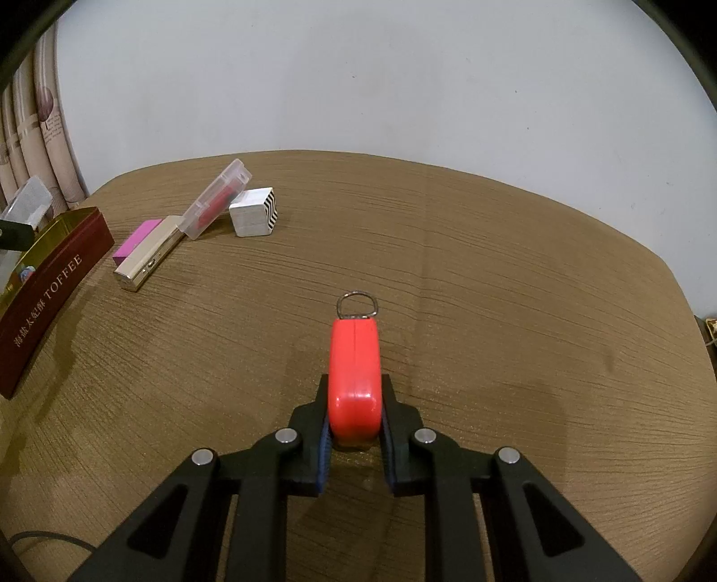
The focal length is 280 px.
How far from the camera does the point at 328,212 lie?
0.24 meters

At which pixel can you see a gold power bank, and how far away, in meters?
(148,259), 0.183 meters

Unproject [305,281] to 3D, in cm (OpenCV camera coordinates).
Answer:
(-3.3, -1.3, 18.1)

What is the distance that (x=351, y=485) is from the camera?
0.331 feet

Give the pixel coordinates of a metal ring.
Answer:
[357,304]

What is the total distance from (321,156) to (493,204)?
0.23 metres

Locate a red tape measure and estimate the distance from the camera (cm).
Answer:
(354, 376), 9.0 cm

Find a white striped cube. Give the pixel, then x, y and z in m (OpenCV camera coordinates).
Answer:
[253,212], at (-0.082, -0.071, 0.203)

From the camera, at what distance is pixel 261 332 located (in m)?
0.15

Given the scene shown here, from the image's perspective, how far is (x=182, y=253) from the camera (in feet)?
0.68

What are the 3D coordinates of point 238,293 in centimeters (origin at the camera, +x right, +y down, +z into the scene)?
(-7.9, -0.5, 17.5)

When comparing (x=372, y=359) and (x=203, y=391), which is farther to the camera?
(x=203, y=391)

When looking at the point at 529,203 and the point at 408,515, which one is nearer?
the point at 408,515

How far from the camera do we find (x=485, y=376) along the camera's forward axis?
136 mm

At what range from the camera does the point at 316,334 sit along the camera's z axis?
0.15m

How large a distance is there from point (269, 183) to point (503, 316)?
0.907 feet

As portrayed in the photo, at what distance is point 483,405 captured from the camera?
0.12 meters

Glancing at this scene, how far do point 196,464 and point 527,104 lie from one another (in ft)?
1.40

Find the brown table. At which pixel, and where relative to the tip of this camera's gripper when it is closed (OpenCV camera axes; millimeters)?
(493, 291), offset (95, -44, 48)

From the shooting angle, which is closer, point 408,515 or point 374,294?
point 408,515

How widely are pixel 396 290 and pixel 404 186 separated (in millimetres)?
155

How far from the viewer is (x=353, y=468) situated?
107 millimetres
